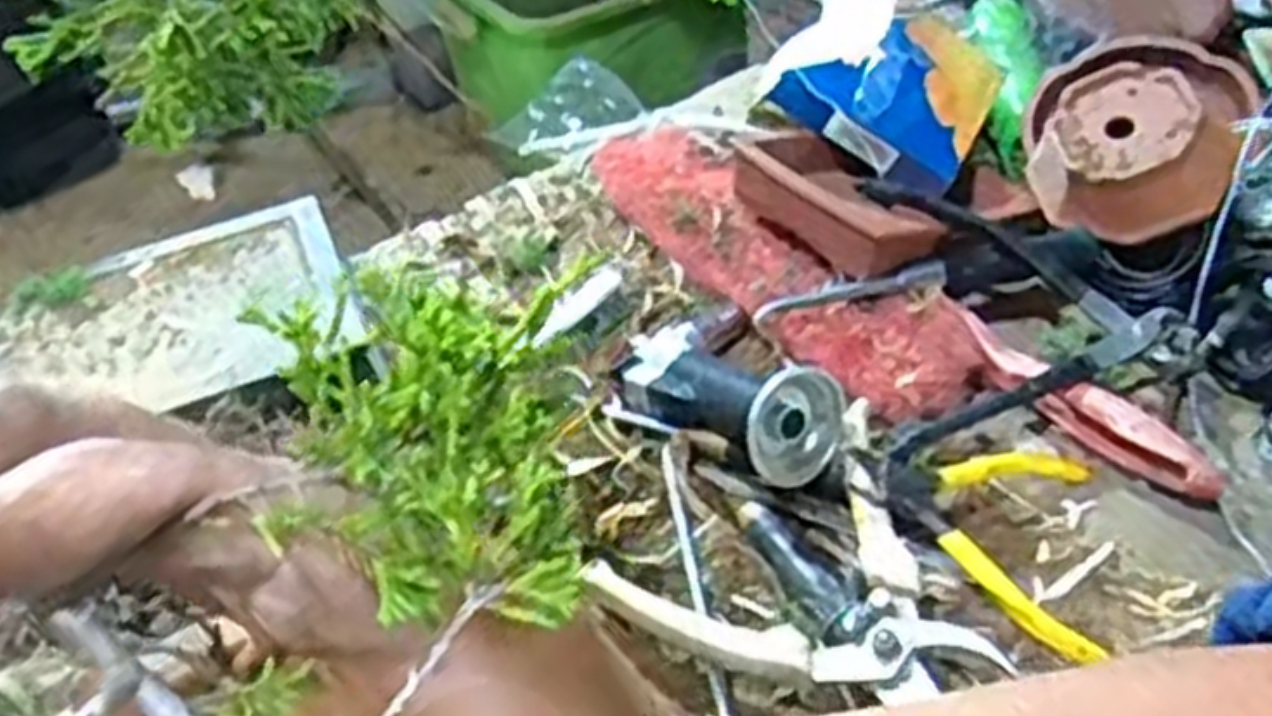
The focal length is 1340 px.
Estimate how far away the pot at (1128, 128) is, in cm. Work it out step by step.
Opposite edges: (1028, 112), (1258, 112)
Actual size: about 12.4 cm
Size in the image = 1258 - 1028 = 230 px
Depth = focal length * actual size / size in the image = 1340 * 12.4 / 230 = 72.2 cm
